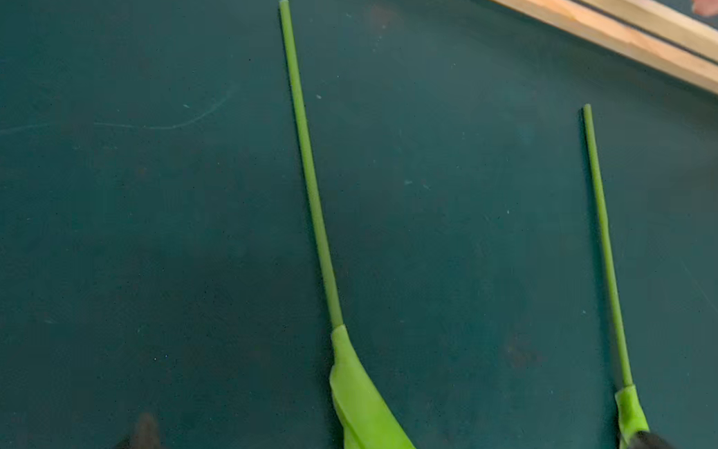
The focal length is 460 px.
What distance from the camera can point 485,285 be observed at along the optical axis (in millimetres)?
228

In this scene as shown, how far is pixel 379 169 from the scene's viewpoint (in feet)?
0.757

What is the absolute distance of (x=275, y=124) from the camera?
0.222 m

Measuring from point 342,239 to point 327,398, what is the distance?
63mm

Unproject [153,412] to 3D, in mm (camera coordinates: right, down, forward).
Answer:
(-72, 62, 175)

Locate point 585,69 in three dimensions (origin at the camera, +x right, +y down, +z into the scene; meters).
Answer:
(0.156, -0.100, 0.301)

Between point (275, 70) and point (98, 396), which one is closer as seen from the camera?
point (98, 396)

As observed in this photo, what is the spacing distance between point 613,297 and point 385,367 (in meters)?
0.138

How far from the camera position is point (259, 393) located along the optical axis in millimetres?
186

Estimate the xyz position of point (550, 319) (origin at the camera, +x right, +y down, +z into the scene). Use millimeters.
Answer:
(99, 45, 234)

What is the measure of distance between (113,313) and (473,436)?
15.3 centimetres

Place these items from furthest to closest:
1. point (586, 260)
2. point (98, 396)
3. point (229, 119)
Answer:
point (586, 260), point (229, 119), point (98, 396)

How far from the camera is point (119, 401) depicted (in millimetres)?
173

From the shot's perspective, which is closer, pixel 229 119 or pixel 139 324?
pixel 139 324

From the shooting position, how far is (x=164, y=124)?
0.207 m

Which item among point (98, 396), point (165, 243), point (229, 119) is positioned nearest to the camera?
point (98, 396)

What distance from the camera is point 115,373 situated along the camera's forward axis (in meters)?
0.176

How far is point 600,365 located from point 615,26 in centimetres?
20.8

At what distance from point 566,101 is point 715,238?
0.132 metres

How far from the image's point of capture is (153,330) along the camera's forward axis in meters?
0.183

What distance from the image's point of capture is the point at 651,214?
0.911 feet

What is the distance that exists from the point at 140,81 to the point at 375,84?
11.1cm
